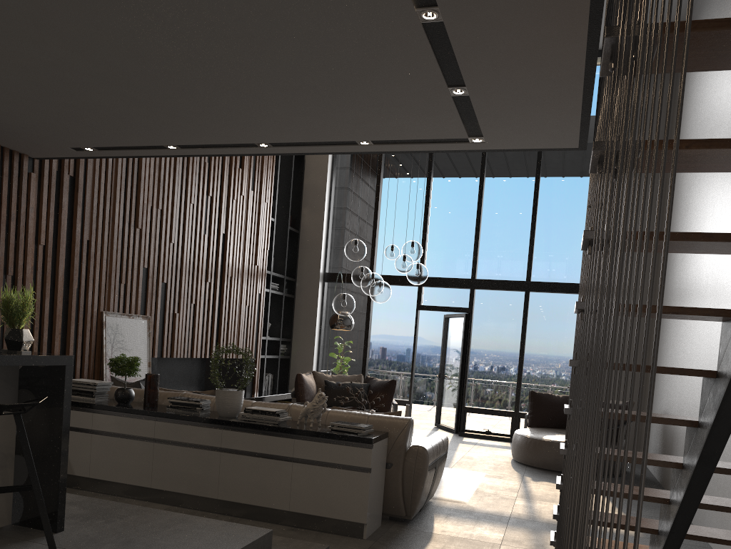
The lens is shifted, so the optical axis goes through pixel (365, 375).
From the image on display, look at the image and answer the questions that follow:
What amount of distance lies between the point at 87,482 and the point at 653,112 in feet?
16.0

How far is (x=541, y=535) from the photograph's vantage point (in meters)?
4.70

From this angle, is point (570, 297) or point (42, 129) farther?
point (570, 297)

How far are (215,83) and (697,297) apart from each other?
4971 millimetres

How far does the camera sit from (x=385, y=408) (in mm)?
8532

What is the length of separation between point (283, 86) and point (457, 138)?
117 centimetres

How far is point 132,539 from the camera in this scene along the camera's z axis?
319cm

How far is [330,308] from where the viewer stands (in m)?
10.8

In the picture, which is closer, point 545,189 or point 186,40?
point 186,40

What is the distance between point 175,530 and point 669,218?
3118 mm

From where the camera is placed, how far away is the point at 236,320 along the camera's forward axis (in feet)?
28.0

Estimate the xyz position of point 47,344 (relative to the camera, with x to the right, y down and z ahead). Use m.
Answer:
(-2.79, -0.28, 5.48)

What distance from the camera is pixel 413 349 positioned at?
10.3 meters

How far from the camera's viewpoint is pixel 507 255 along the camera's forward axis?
993cm

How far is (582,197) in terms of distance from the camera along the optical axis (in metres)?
9.58

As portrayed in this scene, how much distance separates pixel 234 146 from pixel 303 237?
6.29 meters

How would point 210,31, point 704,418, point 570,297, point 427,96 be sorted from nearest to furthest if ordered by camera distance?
1. point 704,418
2. point 210,31
3. point 427,96
4. point 570,297

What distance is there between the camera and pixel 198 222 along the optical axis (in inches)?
294

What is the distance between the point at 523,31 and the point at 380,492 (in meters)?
3.05

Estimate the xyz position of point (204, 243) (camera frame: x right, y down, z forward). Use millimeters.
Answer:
(-1968, -1624, 7640)

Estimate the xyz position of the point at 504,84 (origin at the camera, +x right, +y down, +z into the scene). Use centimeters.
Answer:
(68, -143, 307)

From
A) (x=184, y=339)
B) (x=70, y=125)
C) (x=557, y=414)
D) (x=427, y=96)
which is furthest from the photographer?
(x=557, y=414)
